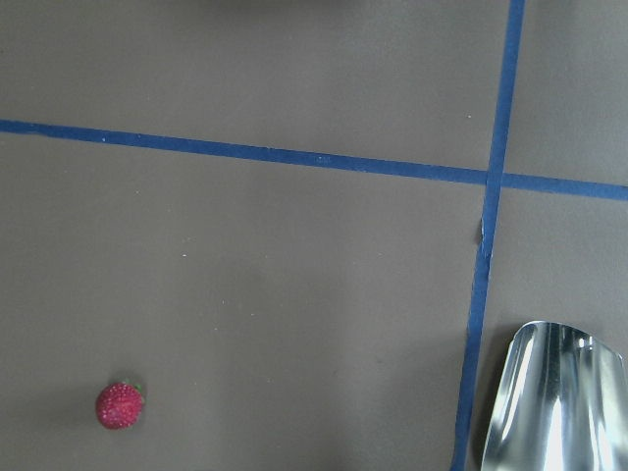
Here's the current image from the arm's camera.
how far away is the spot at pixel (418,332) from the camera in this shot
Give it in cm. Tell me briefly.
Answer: Roughly 32 centimetres.
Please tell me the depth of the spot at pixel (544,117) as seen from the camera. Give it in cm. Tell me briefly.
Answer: Roughly 31 centimetres from the viewpoint.
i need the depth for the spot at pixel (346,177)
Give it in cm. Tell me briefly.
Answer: The spot at pixel (346,177) sits about 32 centimetres away.
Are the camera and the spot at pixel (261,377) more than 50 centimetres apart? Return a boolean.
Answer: False
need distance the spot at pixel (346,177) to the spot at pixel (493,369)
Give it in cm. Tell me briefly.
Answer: It's about 17 centimetres.
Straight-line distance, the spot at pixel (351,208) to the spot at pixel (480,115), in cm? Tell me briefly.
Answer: That's roughly 11 centimetres.
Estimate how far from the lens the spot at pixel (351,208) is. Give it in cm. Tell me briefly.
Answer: Estimated at 32 centimetres.
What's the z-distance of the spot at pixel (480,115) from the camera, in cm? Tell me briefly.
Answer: It's about 31 centimetres away.
